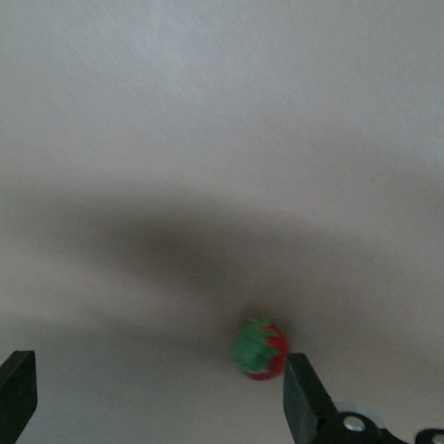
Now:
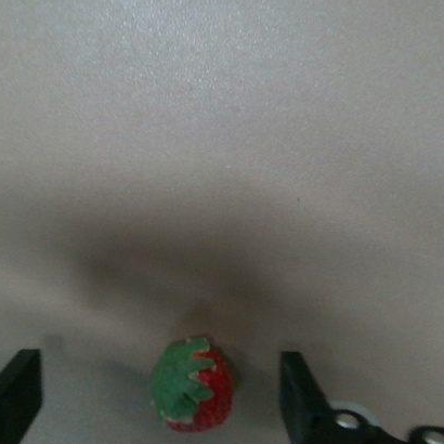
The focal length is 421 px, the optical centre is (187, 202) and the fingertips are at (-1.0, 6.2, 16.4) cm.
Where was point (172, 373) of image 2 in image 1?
[247, 341]
